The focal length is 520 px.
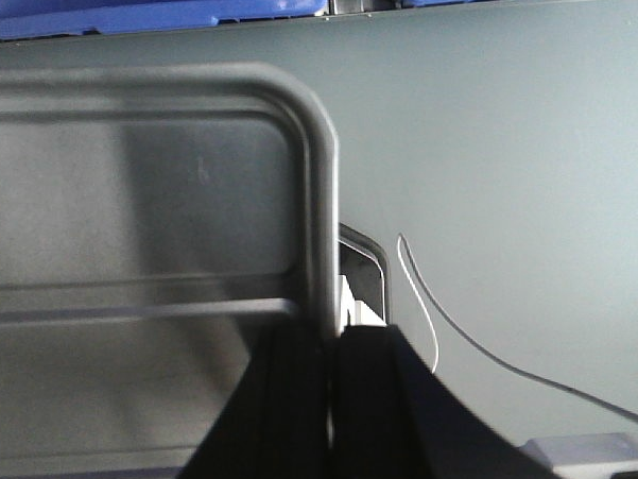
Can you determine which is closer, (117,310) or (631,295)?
(117,310)

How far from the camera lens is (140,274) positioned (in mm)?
129

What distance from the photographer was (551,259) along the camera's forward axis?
3.297 ft

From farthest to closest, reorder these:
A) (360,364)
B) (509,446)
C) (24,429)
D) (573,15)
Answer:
(573,15) → (24,429) → (360,364) → (509,446)

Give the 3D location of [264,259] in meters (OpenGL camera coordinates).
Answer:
(-0.013, -0.005, -0.127)

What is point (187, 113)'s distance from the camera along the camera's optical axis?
11.8 centimetres

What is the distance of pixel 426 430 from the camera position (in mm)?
79

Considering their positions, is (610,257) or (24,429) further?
(610,257)

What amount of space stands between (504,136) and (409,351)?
0.891m

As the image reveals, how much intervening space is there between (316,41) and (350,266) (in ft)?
1.502

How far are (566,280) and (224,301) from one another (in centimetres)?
101.8

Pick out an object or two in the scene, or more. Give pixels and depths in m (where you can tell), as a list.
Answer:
- tray (143,215): 0.125 m
- thin white wire (429,322)

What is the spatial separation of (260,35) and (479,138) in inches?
17.65

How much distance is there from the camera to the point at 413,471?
78mm

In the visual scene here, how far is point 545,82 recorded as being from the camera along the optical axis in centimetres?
92.2

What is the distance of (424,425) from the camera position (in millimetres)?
81

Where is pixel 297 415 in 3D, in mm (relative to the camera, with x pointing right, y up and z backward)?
(-3, -29, -88)

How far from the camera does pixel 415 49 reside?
916mm
